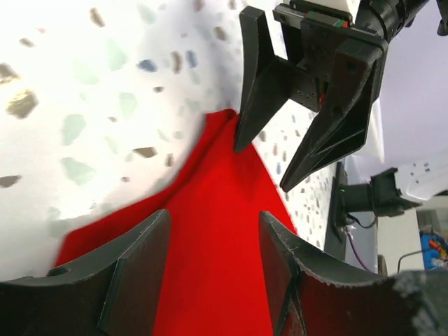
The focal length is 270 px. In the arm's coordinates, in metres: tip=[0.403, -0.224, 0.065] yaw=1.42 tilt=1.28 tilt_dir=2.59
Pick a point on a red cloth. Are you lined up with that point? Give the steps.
Red cloth: pixel (213, 292)
Spot straight below the gripper: (149, 218)
Error right in the picture ≈ 0.067 m
Error up in the picture ≈ -0.055 m
Picture right, in the arm's axes = (cos(yaw), sin(yaw)) = (cos(1.42), sin(1.42)) = (0.150, 0.989)
Picture up, in the arm's axes = (-sin(yaw), cos(yaw)) = (-0.989, 0.150)
Move = error right × picture right + error up × picture up = 0.067 × (0.150, 0.989) + (-0.055) × (-0.989, 0.150) = (0.064, 0.058) m
Target = tip + move = (0.403, -0.224) + (0.064, 0.058) = (0.467, -0.166) m
Length of the move = √(0.064² + 0.058²) = 0.086 m
Lined up (within 0.02 m)? 0.086 ≥ 0.02, so no
